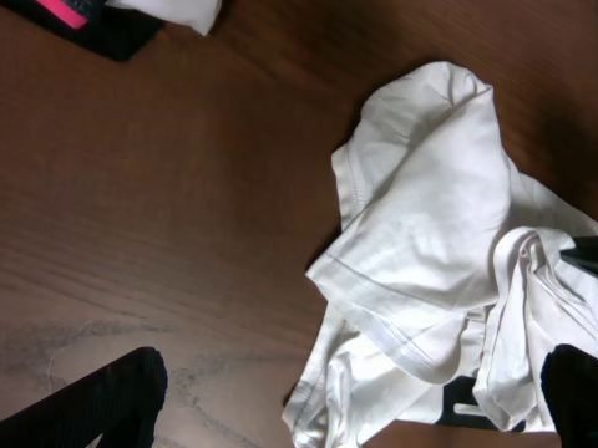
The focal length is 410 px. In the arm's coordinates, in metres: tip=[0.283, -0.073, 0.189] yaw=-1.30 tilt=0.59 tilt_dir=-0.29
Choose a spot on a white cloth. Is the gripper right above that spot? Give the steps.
White cloth: pixel (456, 296)
Spot straight below the gripper: (257, 282)
Offset right in the picture ≈ 0.145 m
Offset up in the picture ≈ -0.012 m
Picture right, in the arm's axes = (cos(yaw), sin(yaw)) = (cos(-1.30), sin(-1.30)) = (0.267, -0.964)
Picture up, in the arm's axes = (-sin(yaw), cos(yaw)) = (0.964, 0.267)
Move = offset right * picture right + offset up * picture up = 0.145 * (0.267, -0.964) + (-0.012) * (0.964, 0.267) = (0.027, -0.143) m
New position = tip + move = (0.283, -0.073) + (0.027, -0.143) = (0.310, -0.216) m
Distance to move = sqrt(0.027^2 + (-0.143)^2) = 0.146 m
Lined up (within 0.02 m)? 0.146 >= 0.02, so no
